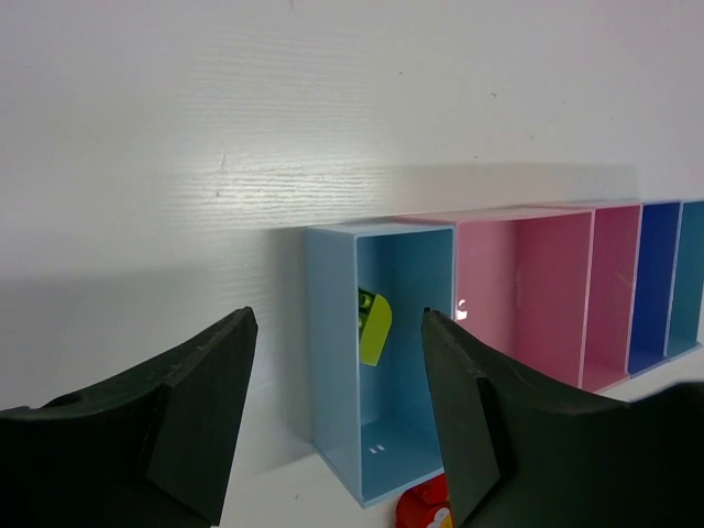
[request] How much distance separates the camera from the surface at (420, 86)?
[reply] 0.328 metres
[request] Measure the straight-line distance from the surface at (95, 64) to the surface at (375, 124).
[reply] 0.175 metres
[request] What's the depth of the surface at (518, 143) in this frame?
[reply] 0.392 metres
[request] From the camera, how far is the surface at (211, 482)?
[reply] 0.107 metres
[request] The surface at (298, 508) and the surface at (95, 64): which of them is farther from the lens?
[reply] the surface at (298, 508)
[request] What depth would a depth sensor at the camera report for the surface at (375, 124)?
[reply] 0.312 metres
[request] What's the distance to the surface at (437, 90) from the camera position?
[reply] 0.337 metres
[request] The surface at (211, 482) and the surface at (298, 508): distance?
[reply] 0.251 metres
